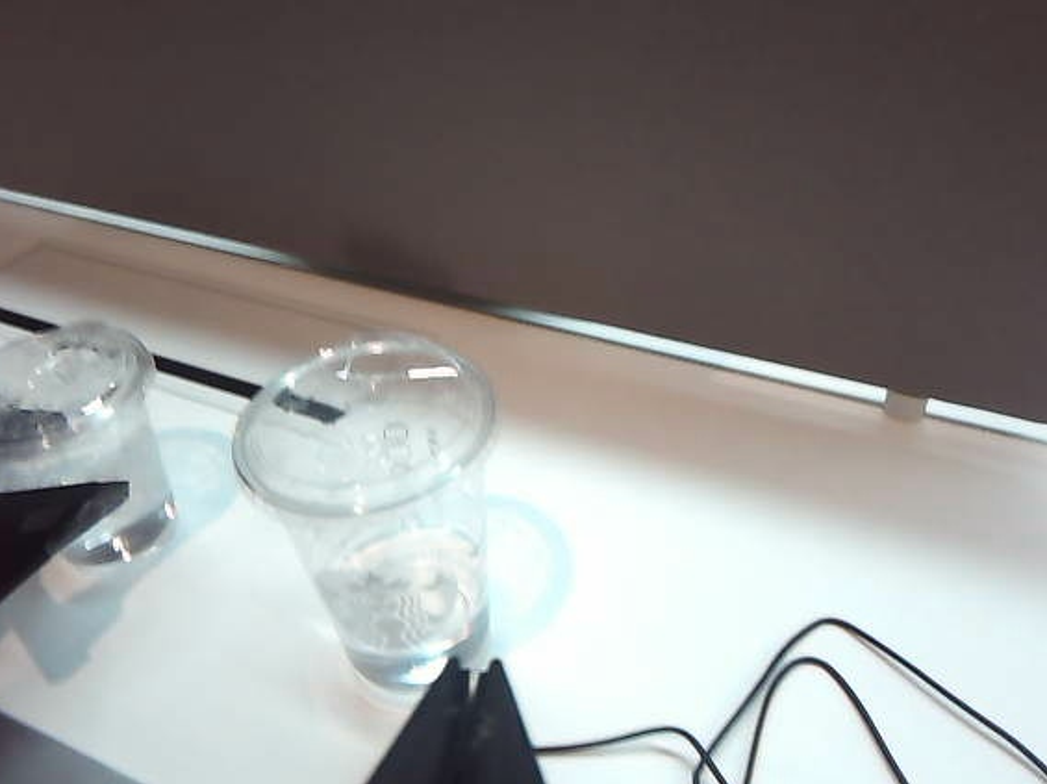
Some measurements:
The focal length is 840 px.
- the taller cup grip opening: 8.2 centimetres
